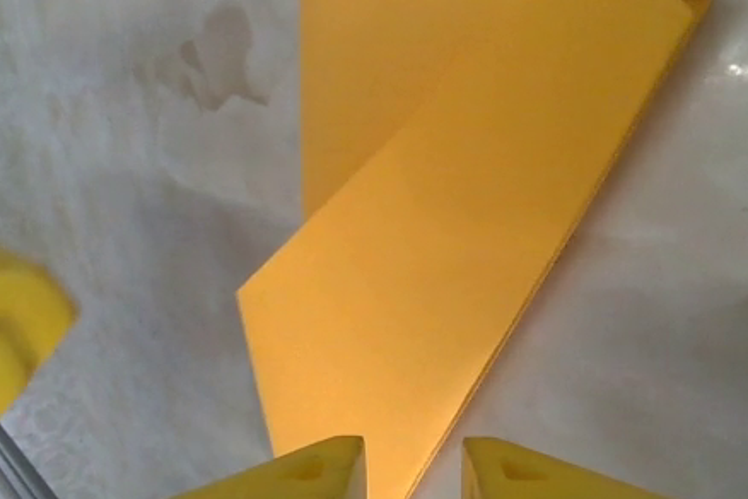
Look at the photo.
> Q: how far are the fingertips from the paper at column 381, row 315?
About 0.044 m.
